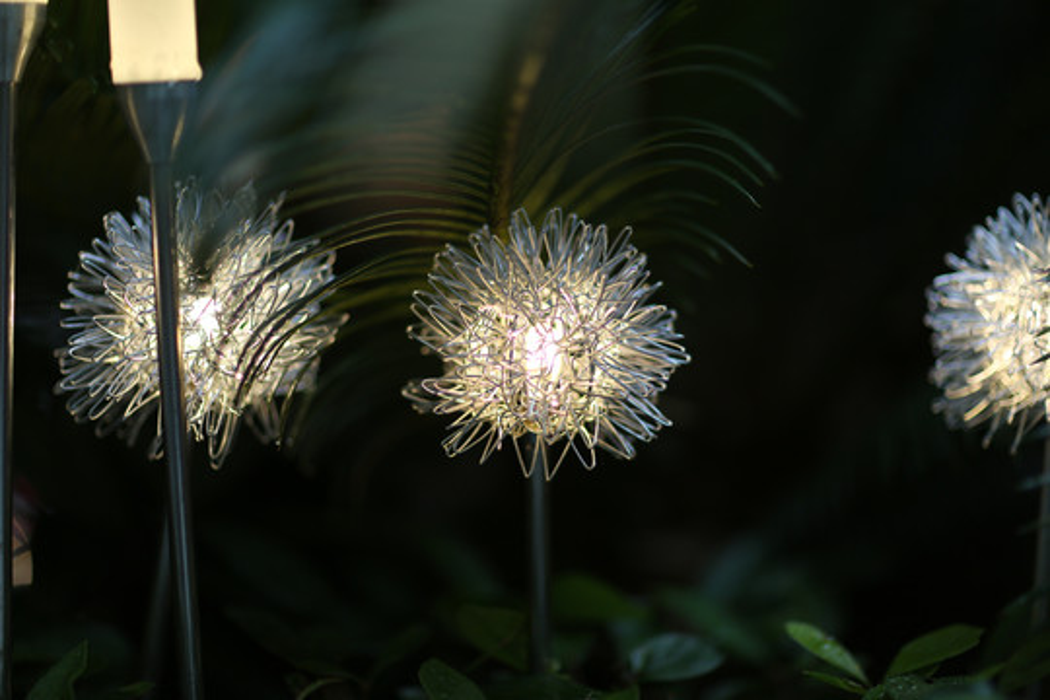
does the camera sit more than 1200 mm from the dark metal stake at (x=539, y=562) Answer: no
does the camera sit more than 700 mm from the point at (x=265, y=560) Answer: yes
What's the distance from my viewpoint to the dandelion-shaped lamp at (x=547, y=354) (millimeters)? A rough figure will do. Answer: 691 mm
